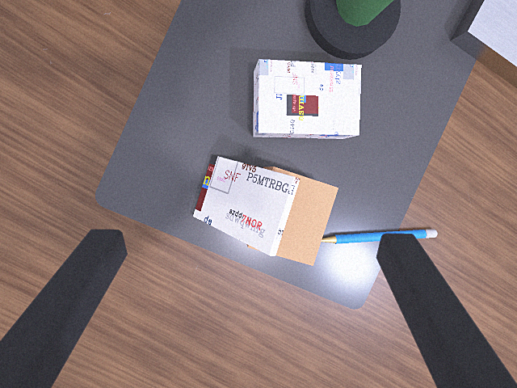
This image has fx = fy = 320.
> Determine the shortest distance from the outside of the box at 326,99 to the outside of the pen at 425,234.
9.8 centimeters.
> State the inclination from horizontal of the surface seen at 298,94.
0°.
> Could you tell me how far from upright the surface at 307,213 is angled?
90°.
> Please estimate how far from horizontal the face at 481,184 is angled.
0°.
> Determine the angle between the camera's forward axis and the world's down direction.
9°.
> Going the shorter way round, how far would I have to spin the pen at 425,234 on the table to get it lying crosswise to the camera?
2°.
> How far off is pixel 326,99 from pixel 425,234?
17.9 centimeters.
